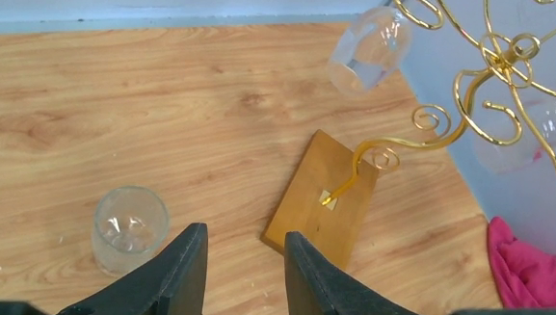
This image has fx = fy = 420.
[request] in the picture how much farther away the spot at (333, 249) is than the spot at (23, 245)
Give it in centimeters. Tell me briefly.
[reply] The extra depth of the spot at (333, 249) over the spot at (23, 245) is 14.8 cm.
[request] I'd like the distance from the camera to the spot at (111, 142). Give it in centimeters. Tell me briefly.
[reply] Along the camera's viewing axis, the spot at (111, 142) is 51.8 cm out.
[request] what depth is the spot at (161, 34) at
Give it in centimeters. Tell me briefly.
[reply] From the lens, the spot at (161, 34) is about 64.0 cm away.
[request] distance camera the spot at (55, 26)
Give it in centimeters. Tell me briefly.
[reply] The spot at (55, 26) has a depth from the camera of 56.8 cm.
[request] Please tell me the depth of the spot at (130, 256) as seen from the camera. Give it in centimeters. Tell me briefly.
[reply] The depth of the spot at (130, 256) is 37.3 cm.
